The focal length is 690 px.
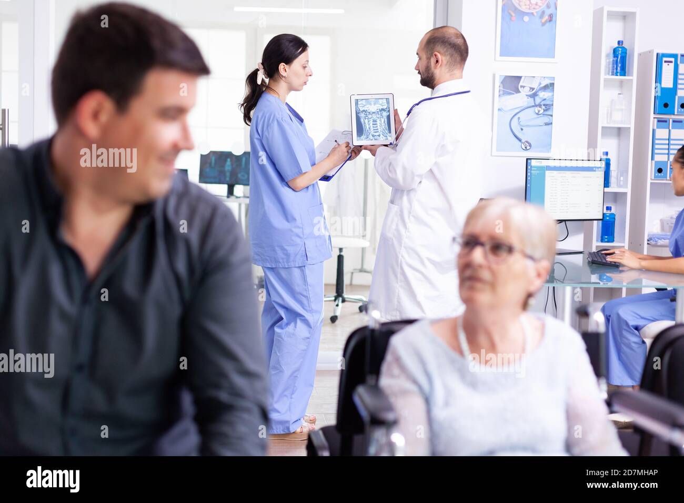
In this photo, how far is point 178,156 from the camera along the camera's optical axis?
3.72ft

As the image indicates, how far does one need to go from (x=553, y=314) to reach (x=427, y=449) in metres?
2.40

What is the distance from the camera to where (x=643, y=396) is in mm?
1367

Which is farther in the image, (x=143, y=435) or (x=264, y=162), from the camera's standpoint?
(x=264, y=162)

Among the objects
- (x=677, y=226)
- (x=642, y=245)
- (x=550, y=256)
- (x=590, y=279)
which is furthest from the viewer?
(x=642, y=245)

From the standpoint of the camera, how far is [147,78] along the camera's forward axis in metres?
1.06

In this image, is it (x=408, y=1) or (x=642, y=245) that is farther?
(x=642, y=245)

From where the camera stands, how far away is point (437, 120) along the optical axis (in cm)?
243

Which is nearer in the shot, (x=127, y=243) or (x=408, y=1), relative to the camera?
(x=127, y=243)

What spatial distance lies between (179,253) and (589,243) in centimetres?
382

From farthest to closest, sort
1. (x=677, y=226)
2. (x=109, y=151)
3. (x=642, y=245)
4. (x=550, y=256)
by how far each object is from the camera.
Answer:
(x=642, y=245) > (x=677, y=226) > (x=550, y=256) > (x=109, y=151)

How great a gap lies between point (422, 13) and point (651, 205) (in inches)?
93.4

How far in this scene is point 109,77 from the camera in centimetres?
106

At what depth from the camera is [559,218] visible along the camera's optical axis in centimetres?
356

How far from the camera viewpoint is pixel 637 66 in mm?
4859

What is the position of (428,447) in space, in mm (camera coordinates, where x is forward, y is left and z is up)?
(1312, -165, -374)

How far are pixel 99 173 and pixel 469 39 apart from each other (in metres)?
2.80

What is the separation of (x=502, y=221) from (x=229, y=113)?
105 inches

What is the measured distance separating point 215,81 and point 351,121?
1361 mm

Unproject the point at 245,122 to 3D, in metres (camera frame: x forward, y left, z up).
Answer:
(2.88, 0.40, 0.54)

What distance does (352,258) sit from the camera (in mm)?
3984

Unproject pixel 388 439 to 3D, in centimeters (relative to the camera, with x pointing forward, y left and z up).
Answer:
(129, -9, -35)

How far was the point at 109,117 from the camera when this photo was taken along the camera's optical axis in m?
1.08
